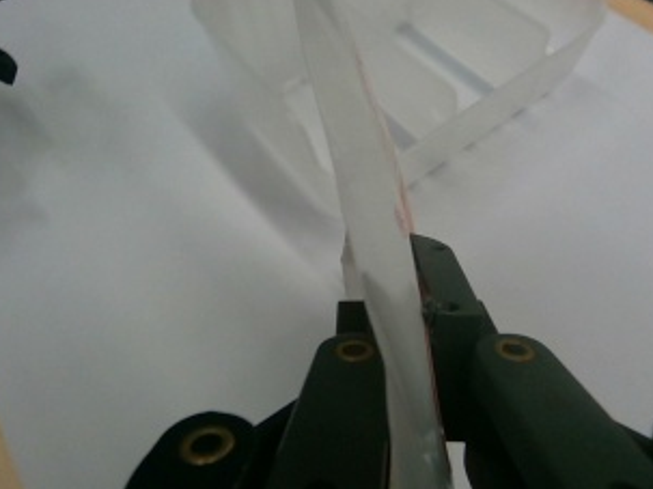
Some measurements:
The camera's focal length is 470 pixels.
Prompt: How far does the container at pixel (466, 76) lie from the point of view of this shot (m)?
Response: 0.338 m or so.

Prompt: need distance the container at pixel (466, 76) to the surface at (496, 197)
In m, please.
Response: About 0.106 m.

Prompt: How far back from the lens is the surface at (158, 210) (m)?
Response: Its depth is about 0.311 m.

Prompt: From this vantage point, how far off is the surface at (623, 317) (m)?
Response: Maybe 0.243 m.

Prompt: camera to the surface at (37, 87) distance pls
In m, please.
Response: That's 0.378 m.

Prompt: What's the camera's distance to the surface at (552, 39) (m)?
Response: Estimated at 0.330 m.

Prompt: Which of these is closer to the viewer: the surface at (326, 399) or the surface at (496, 197)?
Response: The surface at (326, 399) sits closer.

